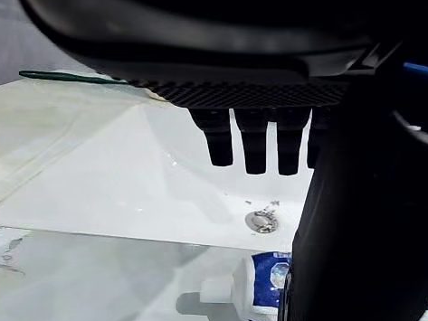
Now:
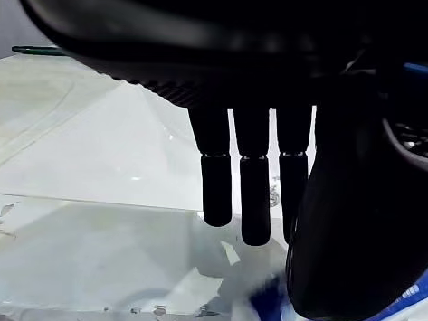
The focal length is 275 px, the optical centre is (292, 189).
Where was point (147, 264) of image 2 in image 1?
[152, 302]
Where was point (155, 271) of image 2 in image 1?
[160, 309]
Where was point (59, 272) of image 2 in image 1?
[65, 311]
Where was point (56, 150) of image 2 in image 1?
[62, 180]
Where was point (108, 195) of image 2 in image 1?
[112, 227]
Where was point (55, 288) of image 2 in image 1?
out of view
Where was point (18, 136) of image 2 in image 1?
[25, 165]
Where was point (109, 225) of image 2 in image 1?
[115, 260]
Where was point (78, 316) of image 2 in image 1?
out of view
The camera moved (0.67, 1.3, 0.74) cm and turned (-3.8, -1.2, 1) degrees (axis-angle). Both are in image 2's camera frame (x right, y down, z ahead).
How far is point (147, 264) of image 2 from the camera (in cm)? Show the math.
Same point in image 1: (152, 302)
Lens distortion: small
Corrected for the turn = (152, 302) rotated by (3.8, 1.2, -1) degrees = (164, 282)
Disparity in y = 282 − 264 = 18 px
Pixels from centre = 282 − 189 = 93 px
Depth = (focal length × move down − pixels from centre × move ahead) / disparity = (275 × 1.3 − 93 × 0.74) / 18 = (357.5 − 68.82) / 18 = 288.68 / 18 = 16.0 cm
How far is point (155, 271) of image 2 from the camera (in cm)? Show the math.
Same point in image 1: (160, 309)
Lens distortion: small
Corrected for the turn = (160, 309) rotated by (3.8, 1.2, -1) degrees = (172, 289)
Disparity in y = 289 − 271 = 18 px
Pixels from centre = 289 − 189 = 100 px
Depth = (focal length × move down − pixels from centre × move ahead) / disparity = (275 × 1.3 − 100 × 0.74) / 18 = (357.5 − 74) / 18 = 283.5 / 18 = 15.8 cm
